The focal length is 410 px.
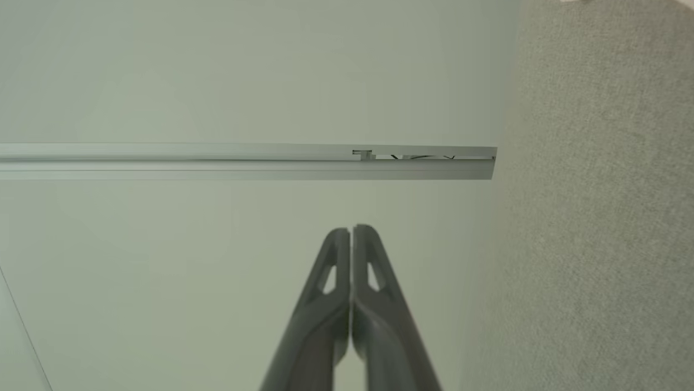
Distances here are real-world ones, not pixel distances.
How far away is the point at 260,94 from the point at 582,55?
552mm

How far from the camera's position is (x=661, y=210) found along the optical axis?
176 millimetres

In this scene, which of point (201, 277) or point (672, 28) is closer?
point (672, 28)

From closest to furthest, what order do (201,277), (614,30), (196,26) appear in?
(614,30)
(196,26)
(201,277)

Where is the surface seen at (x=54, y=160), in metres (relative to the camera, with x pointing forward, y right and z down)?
(0.750, -0.549, -0.066)

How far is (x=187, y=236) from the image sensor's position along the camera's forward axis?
818 millimetres

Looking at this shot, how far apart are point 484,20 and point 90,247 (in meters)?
0.86

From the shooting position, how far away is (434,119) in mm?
723

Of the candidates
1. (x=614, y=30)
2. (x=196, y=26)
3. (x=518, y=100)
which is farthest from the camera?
(x=196, y=26)

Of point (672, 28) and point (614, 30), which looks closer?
point (672, 28)

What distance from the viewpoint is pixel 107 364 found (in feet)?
3.13

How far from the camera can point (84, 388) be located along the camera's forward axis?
0.99 m

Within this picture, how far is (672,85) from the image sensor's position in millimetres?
171

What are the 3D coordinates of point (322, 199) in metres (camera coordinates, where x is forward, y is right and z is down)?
(0.788, -0.051, 0.006)

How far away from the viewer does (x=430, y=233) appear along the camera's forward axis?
81.8 centimetres

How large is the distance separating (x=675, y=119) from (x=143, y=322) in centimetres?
99.7

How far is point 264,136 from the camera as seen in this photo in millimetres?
734

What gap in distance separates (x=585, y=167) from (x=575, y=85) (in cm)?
5.4

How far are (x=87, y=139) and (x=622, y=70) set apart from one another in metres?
0.81

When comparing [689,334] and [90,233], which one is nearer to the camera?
[689,334]

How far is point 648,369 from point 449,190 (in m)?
0.61

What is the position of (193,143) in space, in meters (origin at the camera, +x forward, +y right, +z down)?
(0.737, -0.281, -0.094)

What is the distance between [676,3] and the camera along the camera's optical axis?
0.17 metres
